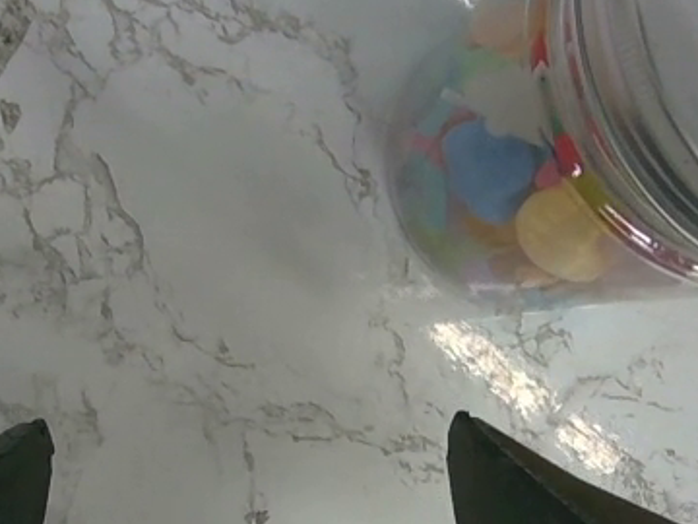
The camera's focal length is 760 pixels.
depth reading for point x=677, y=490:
0.235 meters.
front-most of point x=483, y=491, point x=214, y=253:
Point x=483, y=491.
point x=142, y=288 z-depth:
0.203 meters.
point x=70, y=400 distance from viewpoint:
0.195 meters.
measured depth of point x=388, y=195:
0.223 meters.
